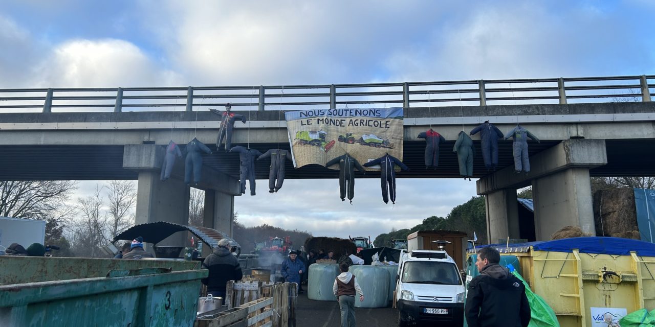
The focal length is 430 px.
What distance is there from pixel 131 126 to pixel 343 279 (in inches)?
474

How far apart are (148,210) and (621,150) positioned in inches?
752

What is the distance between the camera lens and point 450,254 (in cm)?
2041

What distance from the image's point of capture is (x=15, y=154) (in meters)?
18.3

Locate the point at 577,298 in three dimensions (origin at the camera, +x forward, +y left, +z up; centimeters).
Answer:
(788, -457, -246)

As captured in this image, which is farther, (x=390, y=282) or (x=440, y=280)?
(x=390, y=282)

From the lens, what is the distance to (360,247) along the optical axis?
1283 inches

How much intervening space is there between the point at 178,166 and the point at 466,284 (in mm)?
13339

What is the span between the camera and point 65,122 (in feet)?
54.5

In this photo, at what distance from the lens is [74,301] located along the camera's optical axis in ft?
8.11

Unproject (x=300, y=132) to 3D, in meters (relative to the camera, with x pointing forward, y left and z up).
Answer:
(16.30, 1.02, 1.19)

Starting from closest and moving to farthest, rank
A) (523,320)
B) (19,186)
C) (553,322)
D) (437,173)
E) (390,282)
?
(523,320), (553,322), (390,282), (437,173), (19,186)

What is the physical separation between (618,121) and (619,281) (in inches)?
385

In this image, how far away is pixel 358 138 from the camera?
1636 centimetres

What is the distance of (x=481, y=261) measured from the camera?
4855 millimetres

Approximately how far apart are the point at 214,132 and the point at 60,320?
15014 mm

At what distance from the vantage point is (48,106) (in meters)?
17.2

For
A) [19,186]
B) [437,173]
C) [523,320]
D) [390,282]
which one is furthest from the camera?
[19,186]

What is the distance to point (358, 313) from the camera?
1255 cm

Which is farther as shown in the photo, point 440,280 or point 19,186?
point 19,186

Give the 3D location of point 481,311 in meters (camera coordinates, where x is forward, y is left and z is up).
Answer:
(4.66, -1.66, -1.60)

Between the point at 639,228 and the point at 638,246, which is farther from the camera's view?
the point at 639,228

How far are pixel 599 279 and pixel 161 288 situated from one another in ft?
25.7
